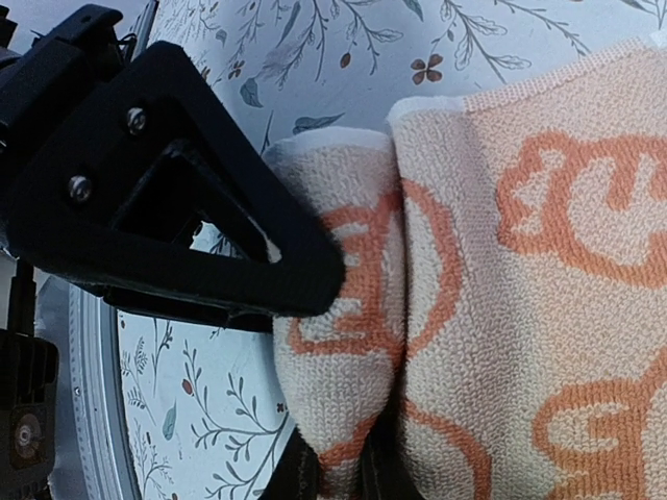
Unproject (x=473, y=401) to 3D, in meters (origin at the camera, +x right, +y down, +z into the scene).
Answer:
(0.034, 0.037, 0.076)

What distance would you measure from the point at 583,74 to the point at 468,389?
9.2cm

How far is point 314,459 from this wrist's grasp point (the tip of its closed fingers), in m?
0.02

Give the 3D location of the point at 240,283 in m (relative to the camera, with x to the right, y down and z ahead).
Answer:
(-0.020, 0.008, 0.074)

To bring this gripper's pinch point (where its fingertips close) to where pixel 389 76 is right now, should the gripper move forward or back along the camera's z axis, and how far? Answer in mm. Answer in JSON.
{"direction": "forward", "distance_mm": 32}

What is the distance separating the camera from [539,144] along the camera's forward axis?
0.270 ft

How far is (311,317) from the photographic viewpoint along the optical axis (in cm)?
8.4

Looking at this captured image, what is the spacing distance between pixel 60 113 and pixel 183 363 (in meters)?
0.14

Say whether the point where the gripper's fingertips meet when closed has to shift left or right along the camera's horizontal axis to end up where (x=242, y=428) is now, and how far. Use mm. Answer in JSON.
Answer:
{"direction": "left", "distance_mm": 42}

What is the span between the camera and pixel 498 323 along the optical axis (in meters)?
0.08

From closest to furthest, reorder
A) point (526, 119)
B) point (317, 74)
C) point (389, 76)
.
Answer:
point (526, 119) → point (389, 76) → point (317, 74)

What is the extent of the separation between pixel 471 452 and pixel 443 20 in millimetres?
146

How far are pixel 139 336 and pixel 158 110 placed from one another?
188mm

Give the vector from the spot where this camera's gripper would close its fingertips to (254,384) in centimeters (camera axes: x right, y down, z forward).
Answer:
(-3.4, 0.4, 4.4)

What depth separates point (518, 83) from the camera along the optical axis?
89 millimetres

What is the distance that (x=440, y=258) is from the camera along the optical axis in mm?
85

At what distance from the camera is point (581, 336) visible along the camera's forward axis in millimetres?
69

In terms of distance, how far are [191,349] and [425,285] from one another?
13.4cm

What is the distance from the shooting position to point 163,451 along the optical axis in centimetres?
17.5

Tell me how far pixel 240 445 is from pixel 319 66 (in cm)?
17.6

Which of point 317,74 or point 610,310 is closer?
point 610,310

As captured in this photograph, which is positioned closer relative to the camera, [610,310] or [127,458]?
[610,310]

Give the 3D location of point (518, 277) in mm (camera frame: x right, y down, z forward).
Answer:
(46, 8, 81)

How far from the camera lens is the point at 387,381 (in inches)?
3.29

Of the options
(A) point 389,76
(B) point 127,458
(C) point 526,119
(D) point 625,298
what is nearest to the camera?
(D) point 625,298

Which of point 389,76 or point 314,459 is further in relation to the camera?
point 389,76

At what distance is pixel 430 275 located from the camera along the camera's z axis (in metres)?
0.09
